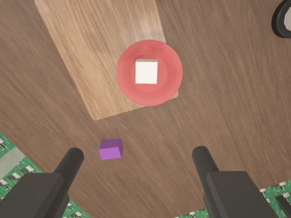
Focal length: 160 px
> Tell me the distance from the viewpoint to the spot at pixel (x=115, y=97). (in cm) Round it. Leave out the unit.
48
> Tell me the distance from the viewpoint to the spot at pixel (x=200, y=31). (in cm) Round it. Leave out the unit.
40
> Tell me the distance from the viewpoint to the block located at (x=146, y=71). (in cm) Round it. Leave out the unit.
39
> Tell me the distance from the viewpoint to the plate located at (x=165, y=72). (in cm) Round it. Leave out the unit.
44
